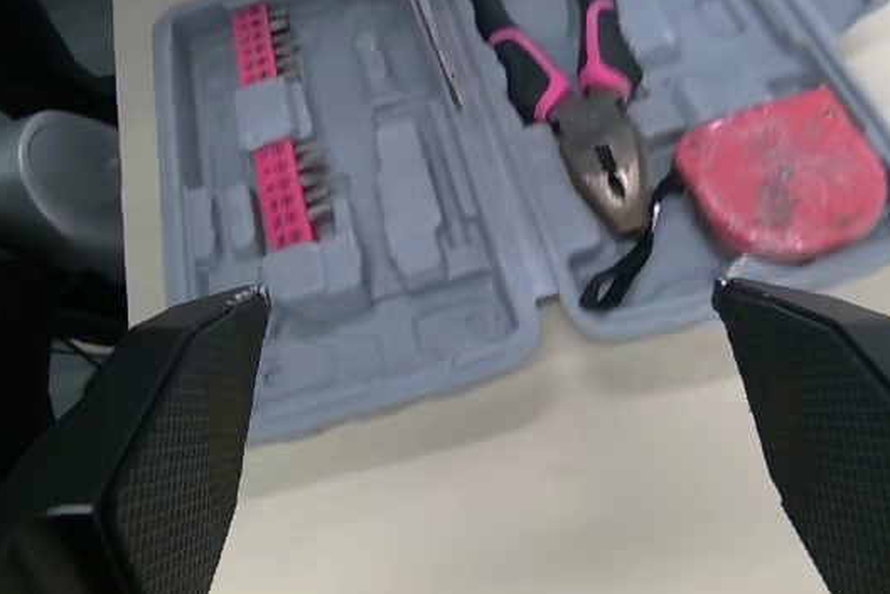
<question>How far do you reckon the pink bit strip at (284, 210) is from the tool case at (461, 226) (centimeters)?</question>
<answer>6.4 cm</answer>
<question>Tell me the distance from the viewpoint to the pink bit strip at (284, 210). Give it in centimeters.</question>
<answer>23.9 cm</answer>
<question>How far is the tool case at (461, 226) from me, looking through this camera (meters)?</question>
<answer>0.229 m</answer>
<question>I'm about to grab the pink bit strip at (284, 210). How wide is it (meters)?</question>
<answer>0.017 m</answer>
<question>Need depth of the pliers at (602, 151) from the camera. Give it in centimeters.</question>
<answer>23.0 cm</answer>
